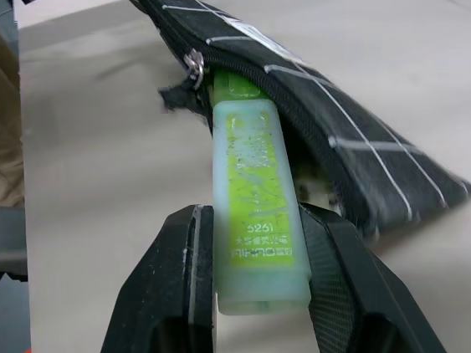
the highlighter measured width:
2 cm
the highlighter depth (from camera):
9 cm
